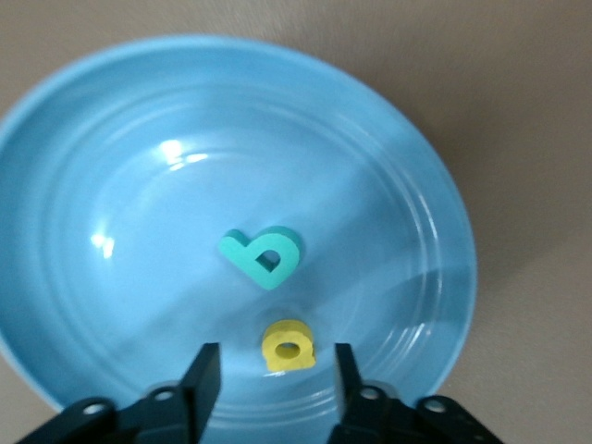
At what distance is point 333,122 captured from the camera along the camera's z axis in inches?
5.05

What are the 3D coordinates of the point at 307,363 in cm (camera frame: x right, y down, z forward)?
(0.4, 6.5, 17.0)

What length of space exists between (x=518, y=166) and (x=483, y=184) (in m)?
0.015

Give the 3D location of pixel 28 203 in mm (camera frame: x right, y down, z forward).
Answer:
(-107, -9, 141)

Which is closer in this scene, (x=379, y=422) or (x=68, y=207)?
(x=379, y=422)

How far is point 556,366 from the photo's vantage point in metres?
0.180

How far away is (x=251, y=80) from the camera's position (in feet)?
0.400

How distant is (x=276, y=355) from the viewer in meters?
0.168

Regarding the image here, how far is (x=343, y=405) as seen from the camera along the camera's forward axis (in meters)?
0.117

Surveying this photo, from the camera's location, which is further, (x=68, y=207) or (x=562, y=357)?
(x=562, y=357)

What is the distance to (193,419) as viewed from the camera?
121 millimetres

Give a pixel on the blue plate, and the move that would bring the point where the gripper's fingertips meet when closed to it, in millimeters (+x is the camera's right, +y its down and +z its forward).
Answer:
(111, 166), offset (-64, -86, -23)

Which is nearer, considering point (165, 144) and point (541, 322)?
point (165, 144)

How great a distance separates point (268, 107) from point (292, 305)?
0.287ft

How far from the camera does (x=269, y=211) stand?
148 mm

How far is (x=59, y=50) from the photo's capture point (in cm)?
13.2

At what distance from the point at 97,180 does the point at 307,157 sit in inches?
3.36

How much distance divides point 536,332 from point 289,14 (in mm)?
180
